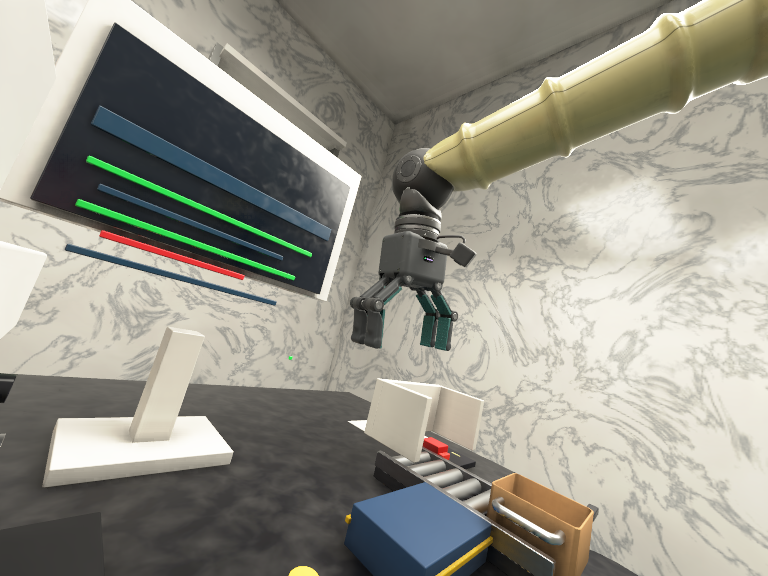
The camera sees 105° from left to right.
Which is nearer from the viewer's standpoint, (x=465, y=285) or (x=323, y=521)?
(x=323, y=521)

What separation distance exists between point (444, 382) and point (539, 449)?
20.54 inches

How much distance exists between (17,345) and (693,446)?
2.524 m

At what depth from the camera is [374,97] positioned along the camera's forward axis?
2.409 m

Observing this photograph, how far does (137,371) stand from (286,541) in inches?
61.65

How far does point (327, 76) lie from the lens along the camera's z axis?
2.141m

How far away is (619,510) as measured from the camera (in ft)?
3.414

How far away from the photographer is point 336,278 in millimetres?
2299

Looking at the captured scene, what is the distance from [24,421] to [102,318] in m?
1.144

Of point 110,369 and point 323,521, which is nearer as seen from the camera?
point 323,521

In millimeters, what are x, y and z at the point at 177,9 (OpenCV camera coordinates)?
(-1049, -1414, 1503)

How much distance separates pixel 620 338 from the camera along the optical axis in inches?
46.22

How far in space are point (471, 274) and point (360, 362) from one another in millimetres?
984

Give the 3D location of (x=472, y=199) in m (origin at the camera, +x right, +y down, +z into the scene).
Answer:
(0.553, -0.553, 1.851)

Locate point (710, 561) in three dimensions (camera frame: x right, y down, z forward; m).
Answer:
(0.976, 0.818, 0.885)

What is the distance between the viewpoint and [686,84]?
0.828ft

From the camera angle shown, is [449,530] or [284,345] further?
[284,345]

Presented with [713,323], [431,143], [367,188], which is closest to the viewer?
[713,323]

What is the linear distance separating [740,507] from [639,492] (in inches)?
9.18

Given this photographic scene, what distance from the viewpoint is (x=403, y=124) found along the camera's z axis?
2573 millimetres

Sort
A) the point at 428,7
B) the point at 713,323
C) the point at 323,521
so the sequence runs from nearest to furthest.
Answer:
the point at 323,521 → the point at 713,323 → the point at 428,7

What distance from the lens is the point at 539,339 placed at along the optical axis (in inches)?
53.86

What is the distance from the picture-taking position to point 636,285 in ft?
3.898
